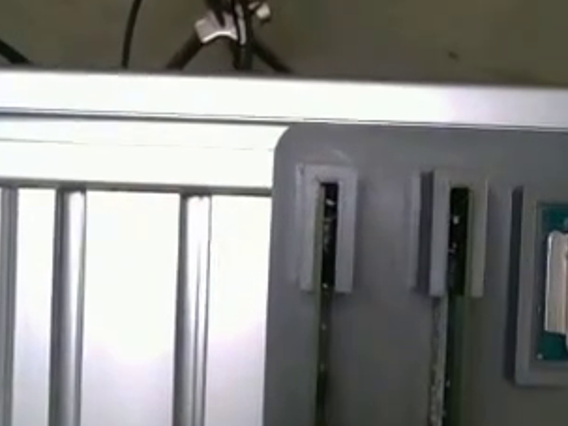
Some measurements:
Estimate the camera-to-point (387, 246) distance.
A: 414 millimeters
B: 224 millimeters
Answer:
B
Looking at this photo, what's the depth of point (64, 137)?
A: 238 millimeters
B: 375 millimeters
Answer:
A
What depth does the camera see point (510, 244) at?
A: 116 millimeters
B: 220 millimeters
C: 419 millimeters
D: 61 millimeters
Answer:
B
